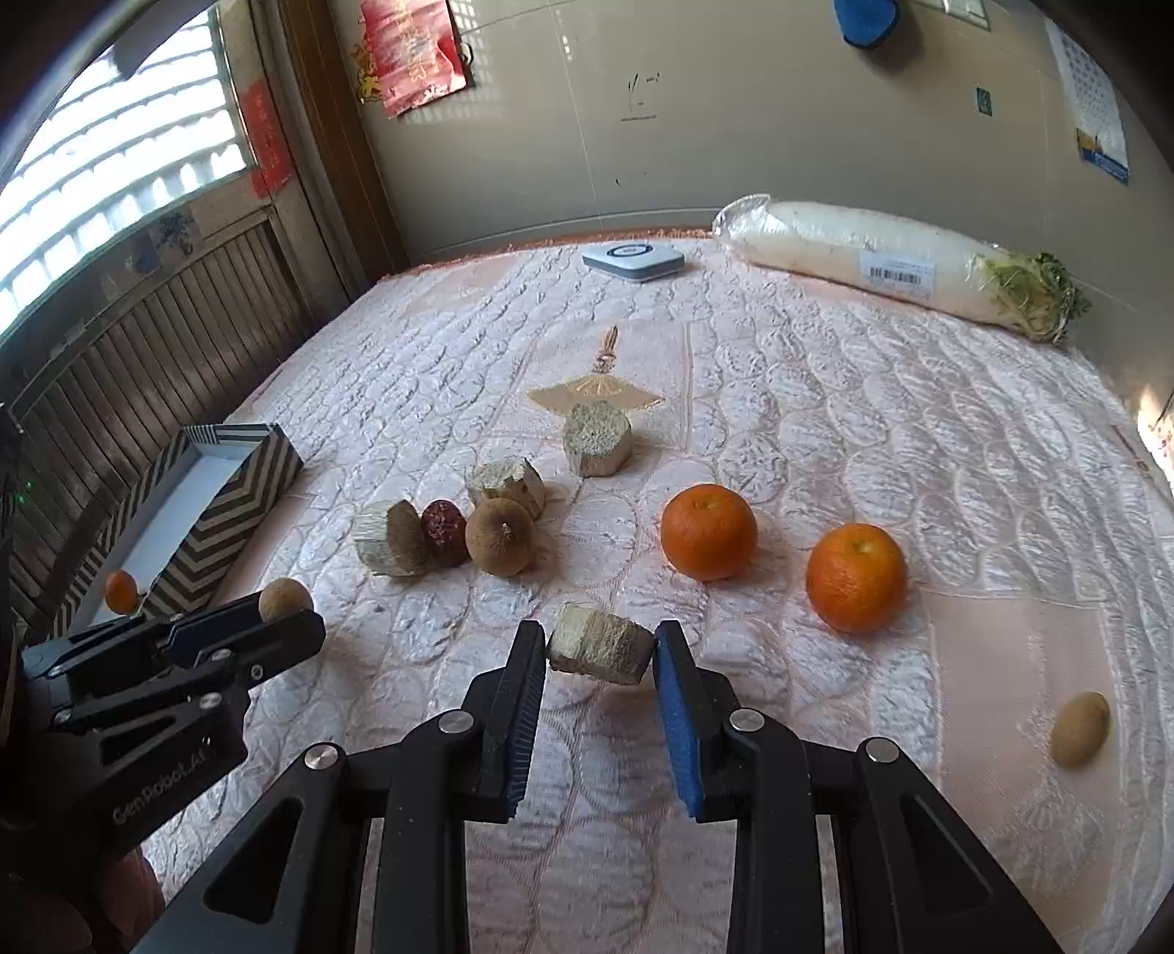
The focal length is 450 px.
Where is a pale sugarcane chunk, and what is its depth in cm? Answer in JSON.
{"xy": [596, 643], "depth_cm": 10.7}
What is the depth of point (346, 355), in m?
0.371
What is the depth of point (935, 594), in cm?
12.4
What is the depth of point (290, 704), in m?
0.141
